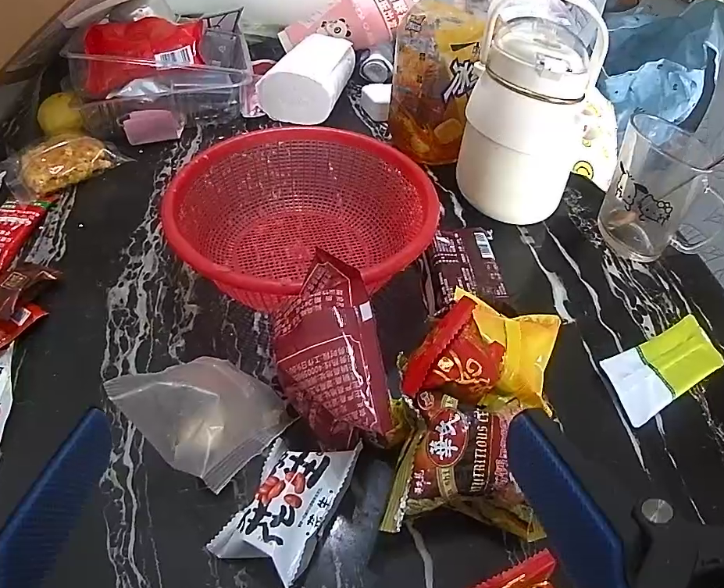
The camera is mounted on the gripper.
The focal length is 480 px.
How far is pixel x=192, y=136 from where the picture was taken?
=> 45.1 cm.
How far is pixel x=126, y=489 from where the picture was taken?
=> 21.5 cm.
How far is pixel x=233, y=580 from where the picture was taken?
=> 19.3 cm.
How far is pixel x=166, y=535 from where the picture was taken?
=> 20.2 cm.
